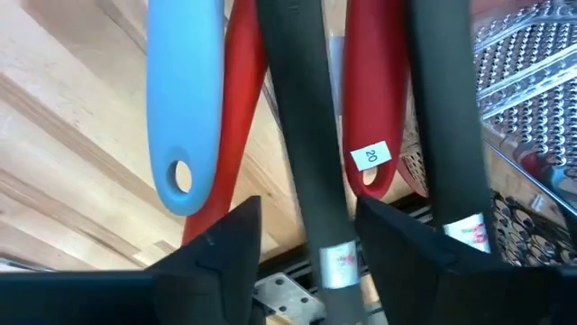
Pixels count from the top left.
- Held up as a printed transparency and seen from its reverse side, which side of the black handle at <306, 162> would the blue handle at <185, 100> be on, right or left?
- Right.
- In the camera's view, which way would the blue handle at <185, 100> need to slide to line up with the black handle at <306, 162>: right or left?
- Right.
- Treated as a south-up map, would the blue handle at <185, 100> lie to the north of the black handle at <306, 162>?
- No.
- If the robot must leave behind whichever item appears nearer the bottom of the photo, which of the black handle at <306, 162> or the blue handle at <185, 100> does it take?
- The blue handle.
